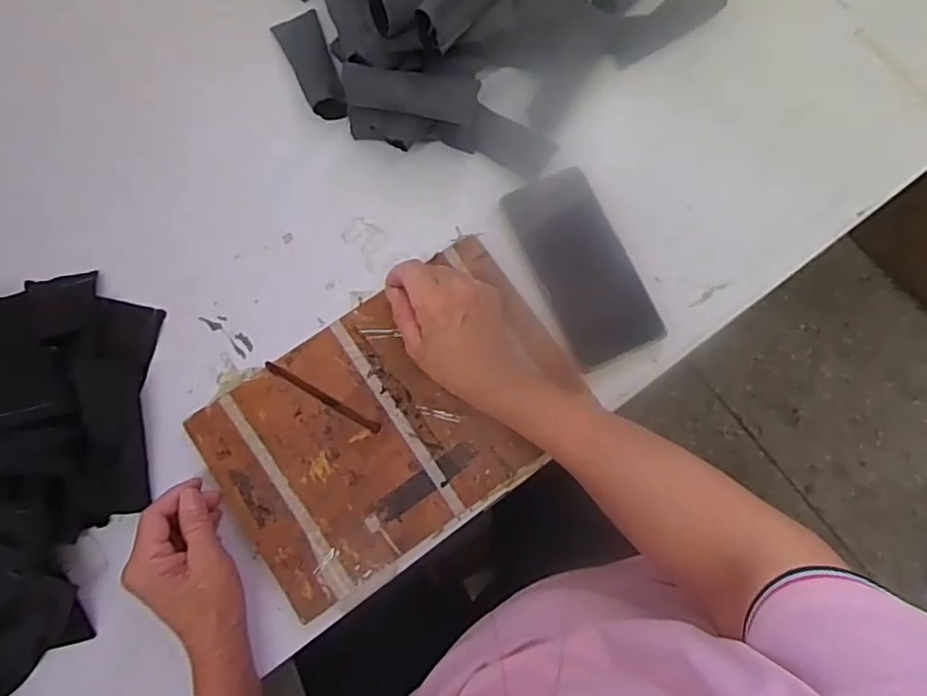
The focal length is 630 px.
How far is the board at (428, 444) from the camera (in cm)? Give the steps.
Opposite edges: (243, 528), (548, 330)
Actual size ≈ 28.4 cm
Size in pixels = sqrt((548 - 243)^2 + (528 - 330)^2) = 364 px
Depth = focal length * actual size / size in pixels = 630 * 28.4 / 364 = 49.2 cm
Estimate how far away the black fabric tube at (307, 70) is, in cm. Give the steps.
Opposite edges: (292, 18), (339, 119)
Actual size ≈ 9.7 cm
Size in pixels = sqrt((339 - 292)^2 + (119 - 18)^2) = 111 px
Depth = focal length * actual size / size in pixels = 630 * 9.7 / 111 = 55.1 cm
